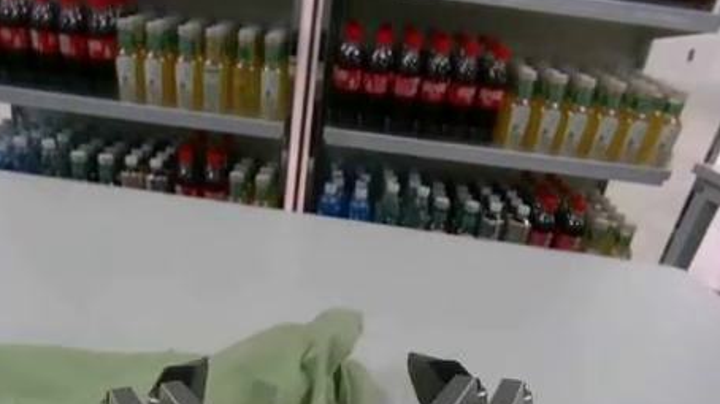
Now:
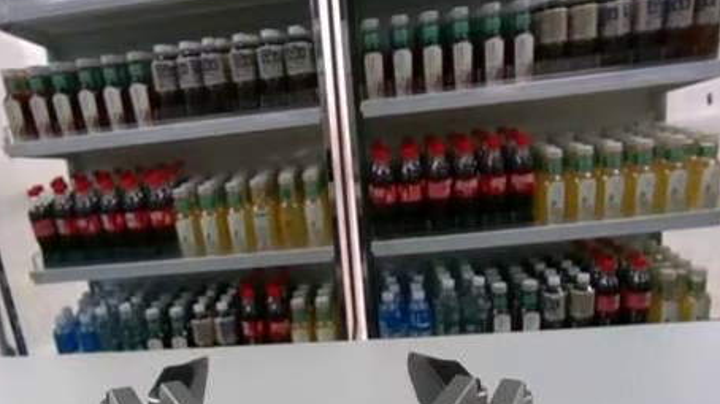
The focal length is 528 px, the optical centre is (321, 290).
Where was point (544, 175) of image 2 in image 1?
[513, 96]
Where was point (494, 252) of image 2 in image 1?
[444, 166]
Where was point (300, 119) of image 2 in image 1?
out of view
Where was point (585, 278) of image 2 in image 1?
[526, 211]
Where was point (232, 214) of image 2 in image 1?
[181, 63]
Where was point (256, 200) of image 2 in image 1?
[210, 53]
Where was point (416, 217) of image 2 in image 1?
[376, 111]
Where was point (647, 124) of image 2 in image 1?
[625, 68]
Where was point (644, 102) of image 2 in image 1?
[630, 44]
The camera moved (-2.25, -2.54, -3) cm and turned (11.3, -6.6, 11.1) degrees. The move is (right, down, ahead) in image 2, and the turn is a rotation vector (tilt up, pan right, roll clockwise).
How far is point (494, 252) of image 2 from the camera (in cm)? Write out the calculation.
Same point in image 1: (444, 166)
Lens distortion: small
Without the rotation = (444, 166) rotated by (-11.3, 6.6, -11.1) degrees = (489, 243)
Disparity in y = 243 − 252 = -9 px, too small to triangulate
Estimated depth ≈ 162.9 cm
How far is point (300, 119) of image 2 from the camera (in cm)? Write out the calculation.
Same point in image 1: out of view, so can't triangulate
Estimated depth ≈ 138.2 cm
